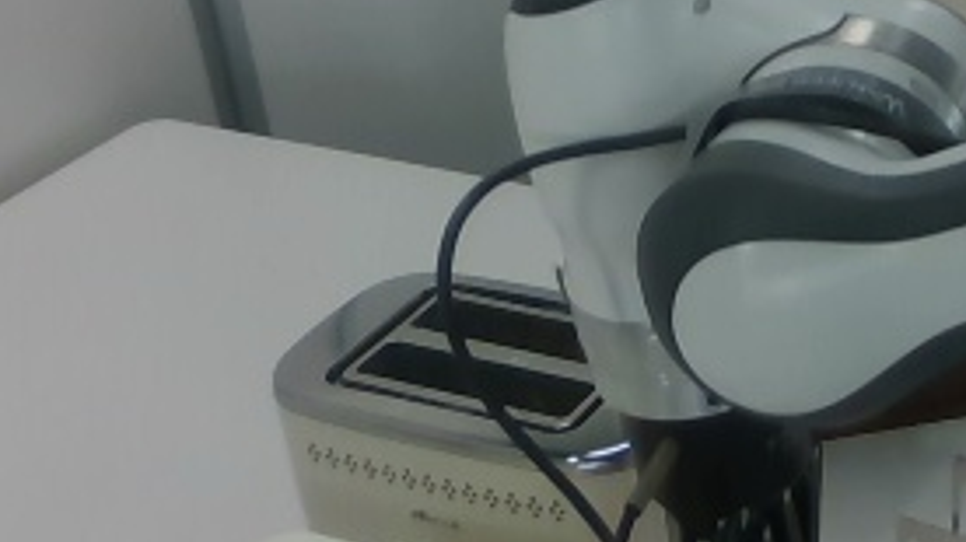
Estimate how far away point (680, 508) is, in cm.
86.4
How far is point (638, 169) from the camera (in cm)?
75.7
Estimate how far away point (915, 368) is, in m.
0.680
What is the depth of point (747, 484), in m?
0.853
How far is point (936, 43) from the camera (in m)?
0.739
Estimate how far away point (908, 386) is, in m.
0.688
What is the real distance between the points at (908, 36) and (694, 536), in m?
0.239
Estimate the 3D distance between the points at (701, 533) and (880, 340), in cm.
22.2
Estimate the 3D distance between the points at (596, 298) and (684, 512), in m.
0.109
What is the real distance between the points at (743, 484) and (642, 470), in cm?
4.4
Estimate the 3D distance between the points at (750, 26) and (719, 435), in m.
0.175
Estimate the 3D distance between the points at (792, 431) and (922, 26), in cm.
19.0
